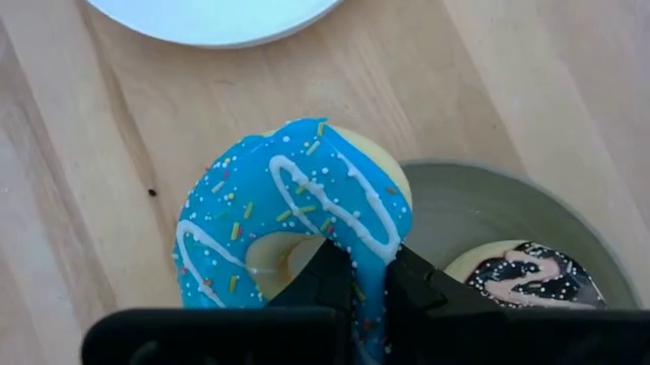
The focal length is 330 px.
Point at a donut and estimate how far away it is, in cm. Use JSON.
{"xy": [306, 184], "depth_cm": 8.2}
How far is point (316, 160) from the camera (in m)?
0.08
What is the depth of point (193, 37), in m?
0.17
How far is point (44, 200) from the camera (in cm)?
18.2
